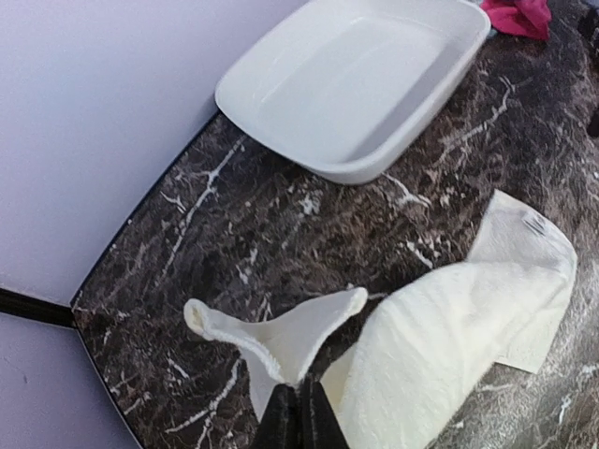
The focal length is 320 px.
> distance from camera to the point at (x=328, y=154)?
Approximately 397 mm.
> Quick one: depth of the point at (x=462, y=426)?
Approximately 239 mm.
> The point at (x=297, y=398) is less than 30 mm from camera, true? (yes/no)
No.
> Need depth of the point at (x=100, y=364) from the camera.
Approximately 409 mm.
